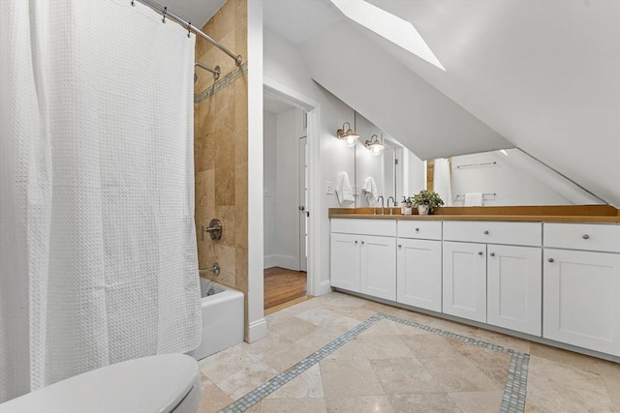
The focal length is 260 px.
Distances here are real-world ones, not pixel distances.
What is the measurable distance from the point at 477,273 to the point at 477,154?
3.49ft

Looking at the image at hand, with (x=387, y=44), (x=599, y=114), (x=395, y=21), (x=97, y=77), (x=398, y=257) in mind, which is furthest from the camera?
(x=398, y=257)

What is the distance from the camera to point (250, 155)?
1.75m

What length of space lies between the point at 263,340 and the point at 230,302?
36cm

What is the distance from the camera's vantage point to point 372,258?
2455 mm

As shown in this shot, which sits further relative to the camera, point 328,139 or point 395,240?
point 328,139

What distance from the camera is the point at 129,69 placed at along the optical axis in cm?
117

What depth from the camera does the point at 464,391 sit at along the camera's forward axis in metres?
1.26

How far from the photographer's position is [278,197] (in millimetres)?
4117

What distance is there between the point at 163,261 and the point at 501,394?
68.0 inches

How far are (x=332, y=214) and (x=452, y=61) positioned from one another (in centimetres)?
188

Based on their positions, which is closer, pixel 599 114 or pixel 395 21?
pixel 599 114

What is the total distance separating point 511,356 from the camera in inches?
61.4

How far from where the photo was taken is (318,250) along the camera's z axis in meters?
2.69

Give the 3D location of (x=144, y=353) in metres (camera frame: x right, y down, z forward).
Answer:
(-0.74, 0.66, 1.17)

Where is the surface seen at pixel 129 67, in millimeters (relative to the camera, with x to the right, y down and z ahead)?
(-807, -623, 1169)

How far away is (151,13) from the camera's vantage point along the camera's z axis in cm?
127

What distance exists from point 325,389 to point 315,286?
1388 millimetres

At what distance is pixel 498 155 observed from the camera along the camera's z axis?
7.24 ft

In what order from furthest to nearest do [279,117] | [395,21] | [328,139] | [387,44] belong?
[279,117], [328,139], [387,44], [395,21]

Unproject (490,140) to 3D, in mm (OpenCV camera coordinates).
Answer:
(1507, -549, 2184)

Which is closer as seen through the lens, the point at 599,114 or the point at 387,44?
the point at 599,114

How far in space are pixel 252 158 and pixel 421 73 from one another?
1272 mm
